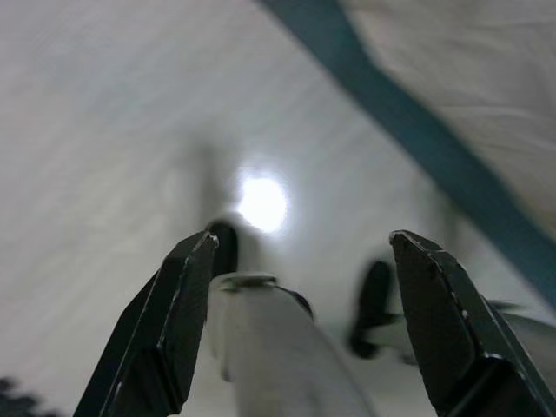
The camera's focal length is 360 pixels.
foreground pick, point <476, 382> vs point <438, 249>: point <476, 382>
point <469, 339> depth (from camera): 2.8 inches
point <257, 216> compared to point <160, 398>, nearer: point <160, 398>
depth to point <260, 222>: 25.2 inches
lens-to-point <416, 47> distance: 16.3 inches
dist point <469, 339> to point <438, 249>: 1.1 inches
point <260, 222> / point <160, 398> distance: 22.3 inches
